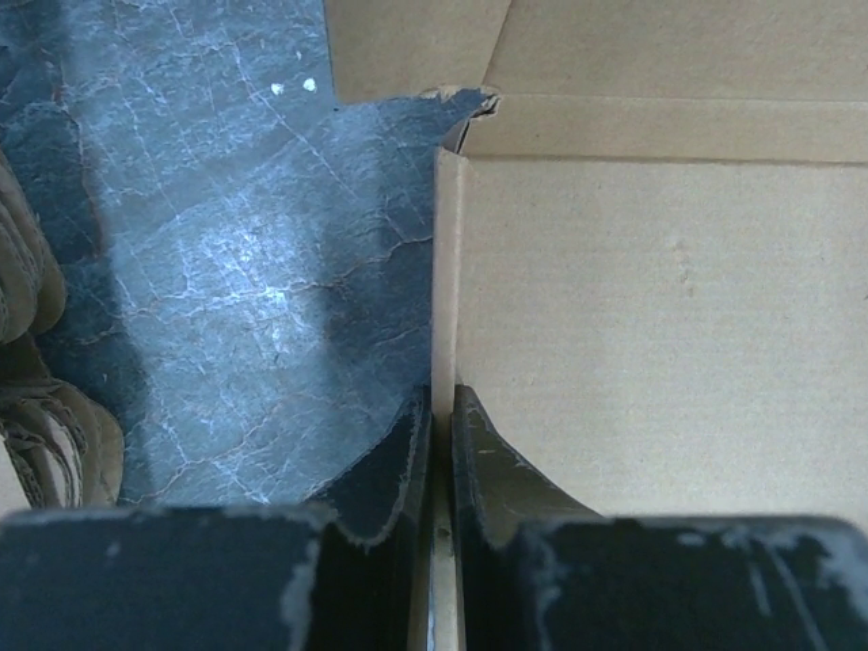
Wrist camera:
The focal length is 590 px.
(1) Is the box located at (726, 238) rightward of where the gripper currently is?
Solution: yes
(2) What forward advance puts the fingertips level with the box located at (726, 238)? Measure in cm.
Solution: 3.2 cm
